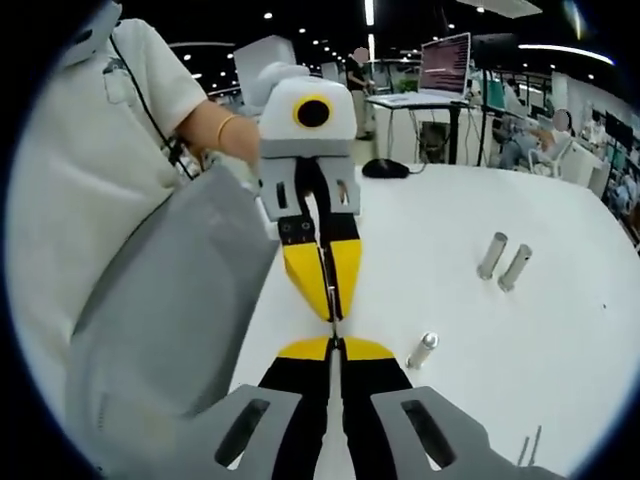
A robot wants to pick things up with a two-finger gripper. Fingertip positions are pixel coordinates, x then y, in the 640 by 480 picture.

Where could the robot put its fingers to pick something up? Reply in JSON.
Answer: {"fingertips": [[480, 247], [505, 263]]}

